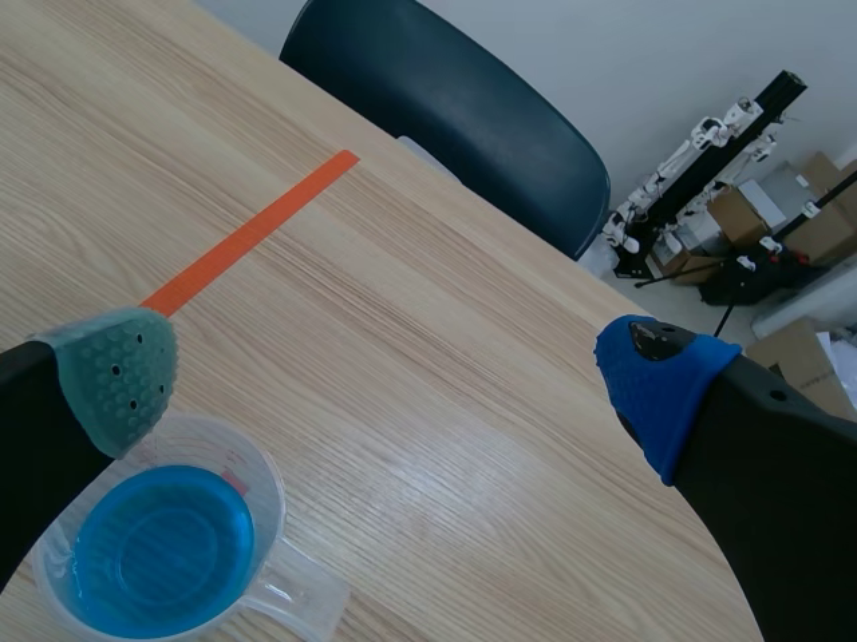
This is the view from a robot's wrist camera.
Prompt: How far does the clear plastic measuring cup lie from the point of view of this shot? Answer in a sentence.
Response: Looking through the camera, the clear plastic measuring cup is about 11.5 in away.

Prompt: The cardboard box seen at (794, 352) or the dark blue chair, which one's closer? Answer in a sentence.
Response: In the depth comparison of the dark blue chair and the cardboard box seen at (794, 352), the closer one is the dark blue chair.

